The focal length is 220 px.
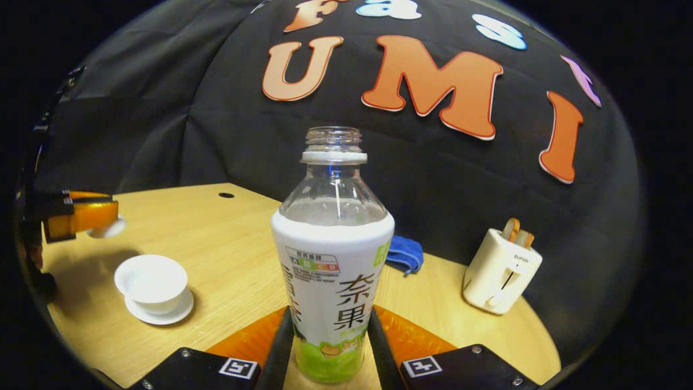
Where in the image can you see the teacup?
(151, 281)

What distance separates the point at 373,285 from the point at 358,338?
54mm

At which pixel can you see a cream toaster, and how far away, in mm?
[500,270], 300 mm

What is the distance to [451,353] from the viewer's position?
0.208 feet

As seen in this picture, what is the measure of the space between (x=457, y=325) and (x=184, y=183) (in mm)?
1233

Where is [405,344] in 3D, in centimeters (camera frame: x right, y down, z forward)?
(3.4, 8.7, 8.4)

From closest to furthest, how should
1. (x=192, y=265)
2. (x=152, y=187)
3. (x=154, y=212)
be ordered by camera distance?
(x=192, y=265), (x=154, y=212), (x=152, y=187)

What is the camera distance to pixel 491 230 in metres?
0.441

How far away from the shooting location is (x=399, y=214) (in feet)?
1.860

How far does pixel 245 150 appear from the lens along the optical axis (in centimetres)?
71.7

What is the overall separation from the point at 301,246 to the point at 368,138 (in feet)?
1.718

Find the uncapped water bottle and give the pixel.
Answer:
[332, 270]

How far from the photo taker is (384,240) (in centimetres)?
9.0

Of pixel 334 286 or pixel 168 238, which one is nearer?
pixel 334 286

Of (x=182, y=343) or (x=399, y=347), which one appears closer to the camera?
(x=399, y=347)

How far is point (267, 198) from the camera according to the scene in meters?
0.711

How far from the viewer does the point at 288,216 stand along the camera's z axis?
8.9 centimetres

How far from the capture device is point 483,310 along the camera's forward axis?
1.041 ft

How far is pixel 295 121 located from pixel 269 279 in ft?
1.751

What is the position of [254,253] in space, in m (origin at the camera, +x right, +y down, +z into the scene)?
(-0.172, 0.123, 0.361)
